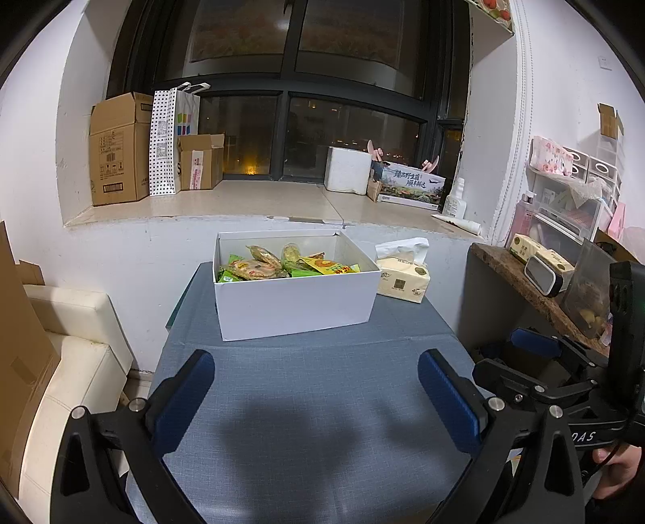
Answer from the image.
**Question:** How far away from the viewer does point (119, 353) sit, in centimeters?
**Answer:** 66.9 cm.

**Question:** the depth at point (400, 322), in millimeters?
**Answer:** 503 mm.

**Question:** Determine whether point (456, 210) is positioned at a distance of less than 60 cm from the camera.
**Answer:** No.

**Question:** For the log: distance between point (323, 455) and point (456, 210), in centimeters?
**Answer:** 93.3 cm.

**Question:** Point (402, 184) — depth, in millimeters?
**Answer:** 902 mm.

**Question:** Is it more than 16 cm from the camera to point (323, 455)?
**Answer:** Yes.

